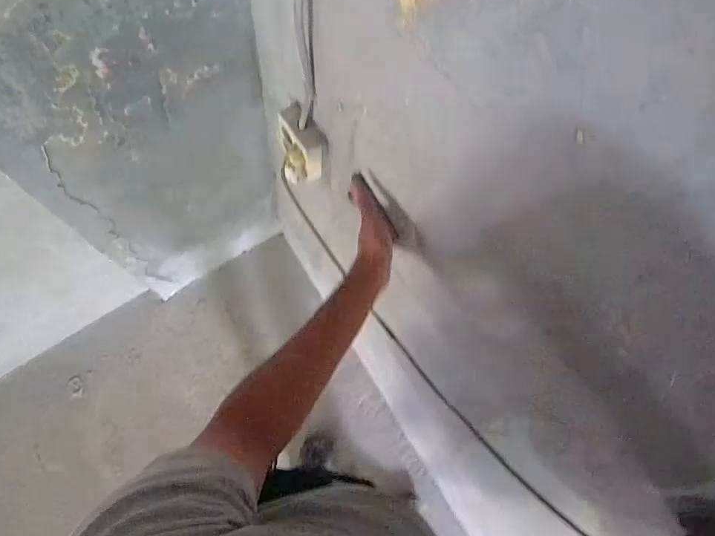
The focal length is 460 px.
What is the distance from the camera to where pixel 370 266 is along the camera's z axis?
54.7 cm

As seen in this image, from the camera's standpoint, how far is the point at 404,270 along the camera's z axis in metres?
0.688

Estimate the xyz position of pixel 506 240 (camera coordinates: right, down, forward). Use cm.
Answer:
(13.7, -2.5, 40.1)

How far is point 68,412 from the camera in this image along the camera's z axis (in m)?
1.262

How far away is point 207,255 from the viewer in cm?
136.7

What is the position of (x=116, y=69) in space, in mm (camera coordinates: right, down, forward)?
(-351, -303, 569)

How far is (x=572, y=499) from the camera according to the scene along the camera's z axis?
0.502 metres

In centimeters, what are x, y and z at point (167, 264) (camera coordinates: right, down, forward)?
(-55.3, -1.1, 125.2)

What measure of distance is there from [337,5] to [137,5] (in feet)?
0.966

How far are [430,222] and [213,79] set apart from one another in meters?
0.475

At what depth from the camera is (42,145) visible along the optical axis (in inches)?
23.16

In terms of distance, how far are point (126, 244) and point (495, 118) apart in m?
0.984

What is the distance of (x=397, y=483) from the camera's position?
1445 mm

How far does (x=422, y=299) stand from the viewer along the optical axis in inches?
26.96

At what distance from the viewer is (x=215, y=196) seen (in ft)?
3.542

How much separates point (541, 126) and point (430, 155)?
0.541 feet
